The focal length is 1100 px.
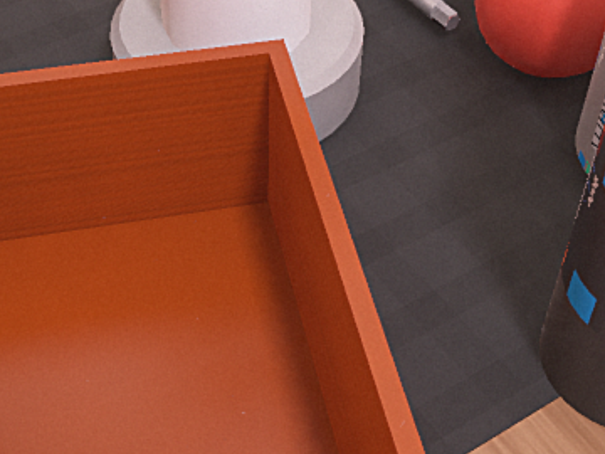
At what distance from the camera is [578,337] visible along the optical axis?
0.344m

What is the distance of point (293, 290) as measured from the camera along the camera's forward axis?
0.390m

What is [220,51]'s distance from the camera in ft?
1.198

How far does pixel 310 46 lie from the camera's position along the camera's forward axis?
431 mm

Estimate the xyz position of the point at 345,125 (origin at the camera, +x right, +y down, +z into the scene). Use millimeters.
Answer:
(18, -42, 453)

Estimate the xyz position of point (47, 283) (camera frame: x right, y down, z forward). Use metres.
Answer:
(-0.090, 0.020, 0.389)

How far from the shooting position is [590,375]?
1.142 feet

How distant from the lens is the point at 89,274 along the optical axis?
39.2 centimetres

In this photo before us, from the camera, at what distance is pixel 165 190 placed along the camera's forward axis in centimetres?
40.2

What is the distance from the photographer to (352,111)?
45.9 centimetres

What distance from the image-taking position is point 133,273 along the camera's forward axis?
1.291 feet
